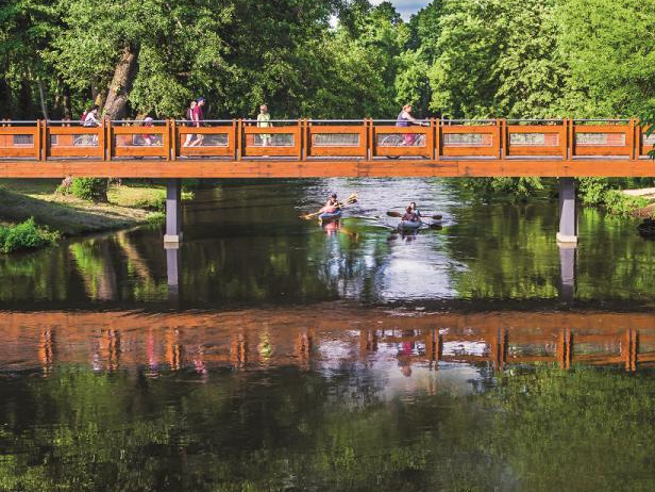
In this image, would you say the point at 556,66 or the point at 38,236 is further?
the point at 556,66

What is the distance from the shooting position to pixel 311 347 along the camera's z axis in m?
16.5

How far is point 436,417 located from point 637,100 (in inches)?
1011

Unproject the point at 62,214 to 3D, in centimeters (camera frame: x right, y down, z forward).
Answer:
(-993, -118, 3404)

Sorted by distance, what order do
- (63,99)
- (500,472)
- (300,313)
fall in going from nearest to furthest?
(500,472) → (300,313) → (63,99)

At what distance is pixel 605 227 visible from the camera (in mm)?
34661

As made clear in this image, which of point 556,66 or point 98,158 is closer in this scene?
point 98,158

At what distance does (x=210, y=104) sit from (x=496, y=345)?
1387 inches

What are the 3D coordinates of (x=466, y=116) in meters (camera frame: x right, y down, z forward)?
(7.97, -7.42, 51.18)

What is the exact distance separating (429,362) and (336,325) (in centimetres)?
337

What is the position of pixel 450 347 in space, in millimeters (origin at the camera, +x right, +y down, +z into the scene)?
(2233, 1844, 16318)

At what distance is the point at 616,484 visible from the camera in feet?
33.2

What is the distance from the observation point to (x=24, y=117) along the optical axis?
60127 mm

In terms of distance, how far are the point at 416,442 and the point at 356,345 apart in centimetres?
522

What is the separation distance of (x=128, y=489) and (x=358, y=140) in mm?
18377

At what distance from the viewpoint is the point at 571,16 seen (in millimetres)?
37550

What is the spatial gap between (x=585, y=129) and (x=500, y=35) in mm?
20669

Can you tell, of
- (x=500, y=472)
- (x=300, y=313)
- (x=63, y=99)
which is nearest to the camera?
(x=500, y=472)

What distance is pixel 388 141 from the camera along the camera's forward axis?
2728cm

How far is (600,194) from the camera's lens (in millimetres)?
42232

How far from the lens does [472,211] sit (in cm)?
4033

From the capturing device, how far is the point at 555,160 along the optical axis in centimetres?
2704

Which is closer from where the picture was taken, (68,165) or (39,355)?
(39,355)
